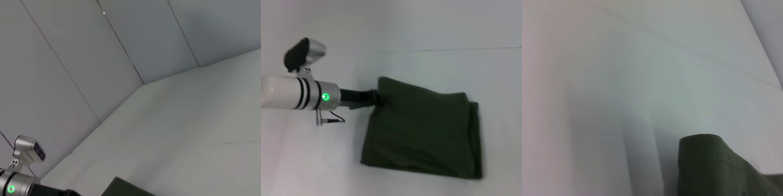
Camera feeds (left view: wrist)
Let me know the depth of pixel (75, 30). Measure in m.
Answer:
About 1.225 metres.
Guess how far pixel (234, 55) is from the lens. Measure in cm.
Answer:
About 102.6 centimetres.
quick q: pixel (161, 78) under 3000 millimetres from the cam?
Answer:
Yep.
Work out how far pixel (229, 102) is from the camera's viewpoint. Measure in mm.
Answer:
About 700 millimetres.
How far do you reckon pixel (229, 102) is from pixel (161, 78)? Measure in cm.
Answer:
About 66.7 centimetres.
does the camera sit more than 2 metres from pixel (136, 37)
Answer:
Nope.
